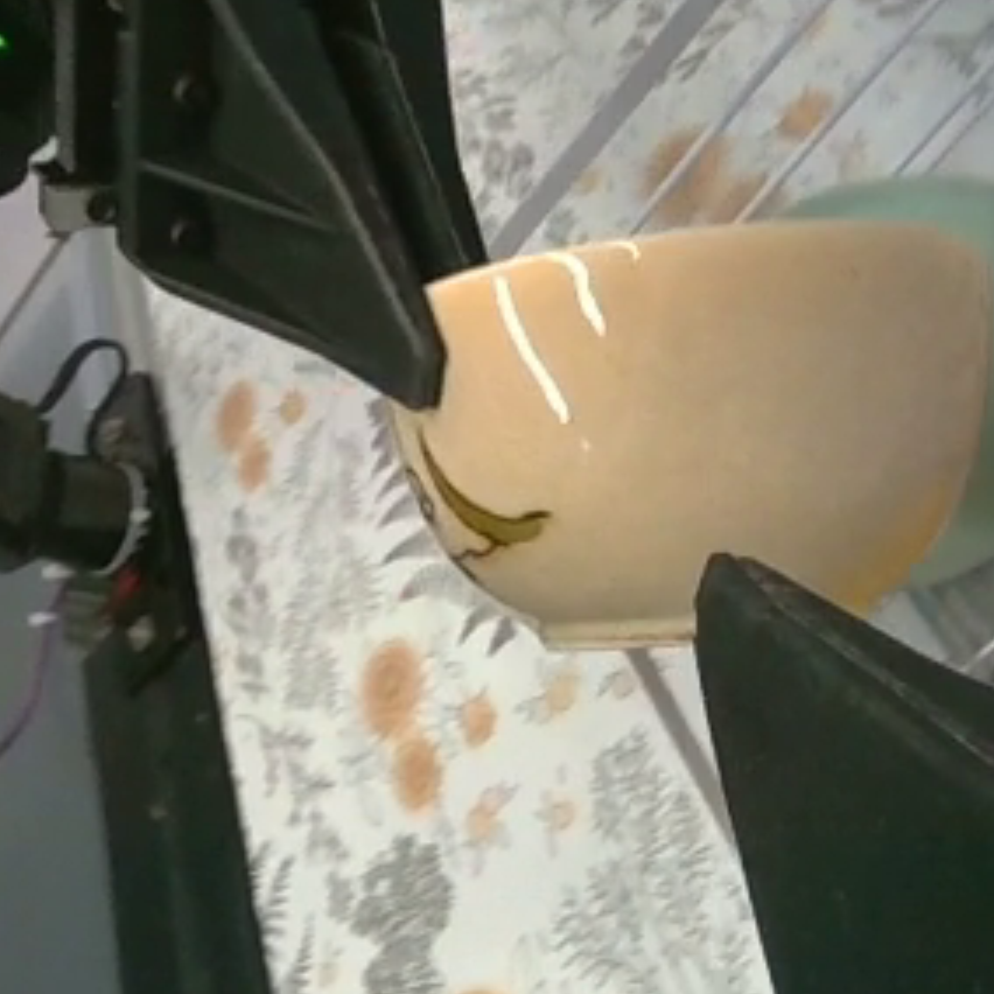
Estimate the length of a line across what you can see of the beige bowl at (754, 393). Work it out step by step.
Actual size ≈ 9.5 cm
Edge pixels: (413, 477), (984, 389)
Apparent size = √((984 − 413)² + (477 − 389)²) = 578 px
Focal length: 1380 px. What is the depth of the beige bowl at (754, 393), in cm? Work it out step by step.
Depth = focal length × actual size / apparent size = 1380 × 9.5 / 578 = 22.7 cm
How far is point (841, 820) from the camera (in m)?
0.11
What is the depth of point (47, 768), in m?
0.81
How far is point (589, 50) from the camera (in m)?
0.59
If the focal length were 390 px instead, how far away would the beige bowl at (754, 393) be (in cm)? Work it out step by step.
Depth = focal length × actual size / apparent size = 390 × 9.5 / 578 = 6.4 cm
